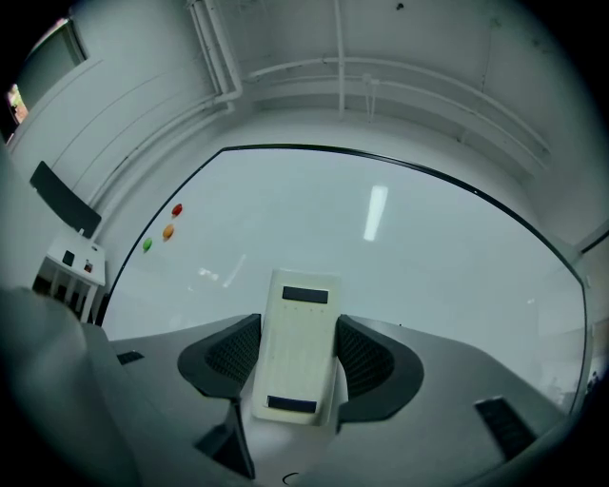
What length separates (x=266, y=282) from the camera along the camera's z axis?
141mm

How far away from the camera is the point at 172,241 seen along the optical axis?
0.682ft

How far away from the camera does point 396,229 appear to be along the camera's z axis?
142 mm

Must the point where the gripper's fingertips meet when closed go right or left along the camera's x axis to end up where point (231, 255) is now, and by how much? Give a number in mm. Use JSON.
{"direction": "left", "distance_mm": 81}

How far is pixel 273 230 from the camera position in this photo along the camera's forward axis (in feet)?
0.563

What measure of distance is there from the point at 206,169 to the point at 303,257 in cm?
38.9

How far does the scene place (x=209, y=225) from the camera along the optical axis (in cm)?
20.2

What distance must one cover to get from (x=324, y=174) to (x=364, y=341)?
0.215 m

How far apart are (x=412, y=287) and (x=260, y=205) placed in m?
0.207

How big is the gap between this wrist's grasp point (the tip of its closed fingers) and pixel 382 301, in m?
0.076

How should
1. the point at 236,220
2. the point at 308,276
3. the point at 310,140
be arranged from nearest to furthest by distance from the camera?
the point at 308,276
the point at 236,220
the point at 310,140

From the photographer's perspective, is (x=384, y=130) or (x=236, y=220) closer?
(x=236, y=220)

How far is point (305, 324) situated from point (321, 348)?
0.020 m

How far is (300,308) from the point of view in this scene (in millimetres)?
89

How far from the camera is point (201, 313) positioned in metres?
0.135

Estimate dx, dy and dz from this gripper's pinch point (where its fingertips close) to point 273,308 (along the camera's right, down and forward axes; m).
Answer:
(-0.013, -0.011, -0.018)

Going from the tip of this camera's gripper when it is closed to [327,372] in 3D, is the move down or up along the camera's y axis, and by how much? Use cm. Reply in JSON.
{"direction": "down", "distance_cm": 3.4}

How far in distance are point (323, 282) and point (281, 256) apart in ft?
0.225

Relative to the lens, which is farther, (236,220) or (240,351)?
(236,220)

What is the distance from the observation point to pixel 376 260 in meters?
0.131

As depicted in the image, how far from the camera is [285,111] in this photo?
4.861ft

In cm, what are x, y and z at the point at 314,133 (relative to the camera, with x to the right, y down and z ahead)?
(8.8, -89.3, 99.4)

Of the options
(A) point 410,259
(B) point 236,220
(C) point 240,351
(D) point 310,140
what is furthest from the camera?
(D) point 310,140

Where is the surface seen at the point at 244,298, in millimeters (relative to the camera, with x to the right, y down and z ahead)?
(-61, 56, 136)

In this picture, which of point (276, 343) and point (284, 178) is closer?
point (276, 343)

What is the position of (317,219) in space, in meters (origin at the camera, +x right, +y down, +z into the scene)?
(0.016, -0.029, 0.168)

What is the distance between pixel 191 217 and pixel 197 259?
0.351 ft
